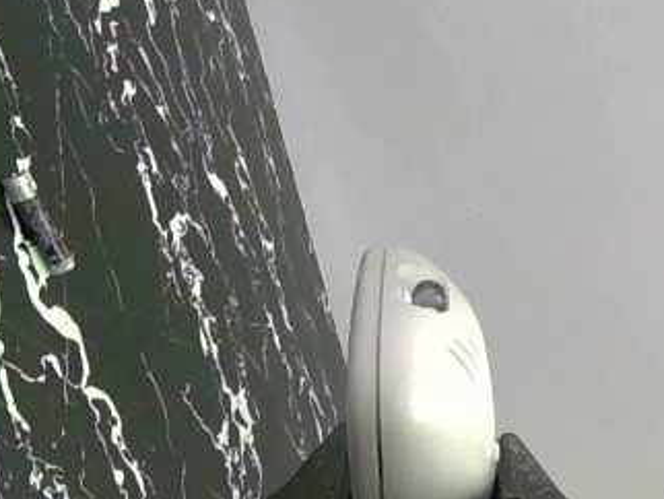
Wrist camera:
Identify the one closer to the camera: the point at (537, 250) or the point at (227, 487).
the point at (227, 487)

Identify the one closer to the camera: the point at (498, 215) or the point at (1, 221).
the point at (1, 221)

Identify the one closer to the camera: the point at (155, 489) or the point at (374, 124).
the point at (155, 489)

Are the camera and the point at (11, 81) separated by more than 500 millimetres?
no

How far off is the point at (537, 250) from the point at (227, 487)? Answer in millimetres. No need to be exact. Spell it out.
four hundred eight millimetres

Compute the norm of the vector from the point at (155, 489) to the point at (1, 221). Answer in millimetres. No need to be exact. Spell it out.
one hundred thirty-nine millimetres

